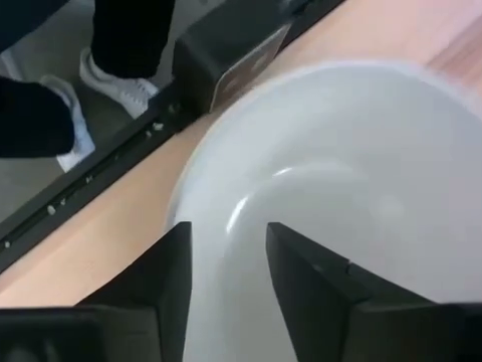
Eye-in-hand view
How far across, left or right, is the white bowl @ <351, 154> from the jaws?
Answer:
right by 2.2in
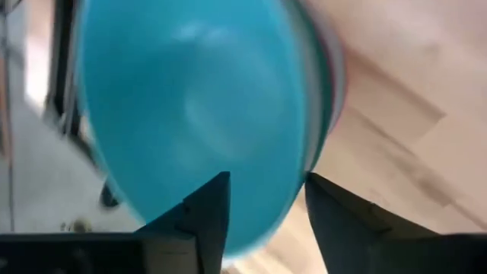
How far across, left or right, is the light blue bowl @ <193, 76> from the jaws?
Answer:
left by 1.9in
